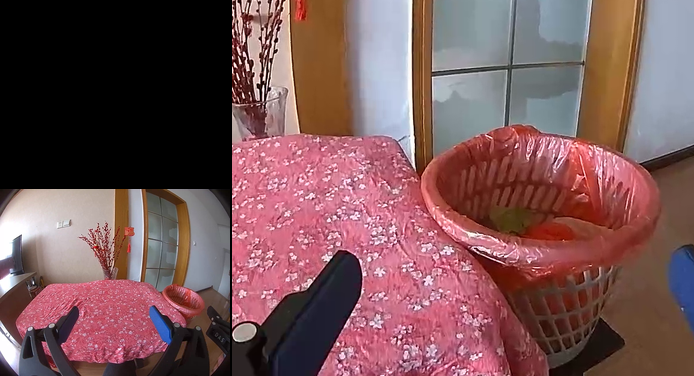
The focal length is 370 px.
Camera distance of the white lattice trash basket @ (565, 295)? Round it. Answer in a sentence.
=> I'd estimate 38 cm.
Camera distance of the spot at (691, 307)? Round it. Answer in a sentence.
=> I'd estimate 9 cm.
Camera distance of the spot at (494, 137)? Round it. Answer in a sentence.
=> I'd estimate 54 cm.
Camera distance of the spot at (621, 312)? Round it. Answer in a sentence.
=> I'd estimate 113 cm.
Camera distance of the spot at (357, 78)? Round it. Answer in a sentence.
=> I'd estimate 103 cm.
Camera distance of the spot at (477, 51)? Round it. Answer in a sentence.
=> I'd estimate 148 cm.
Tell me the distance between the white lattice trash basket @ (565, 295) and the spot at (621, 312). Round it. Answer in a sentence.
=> My estimate is 91 cm.
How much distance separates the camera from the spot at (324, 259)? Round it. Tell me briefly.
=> Maybe 33 cm.
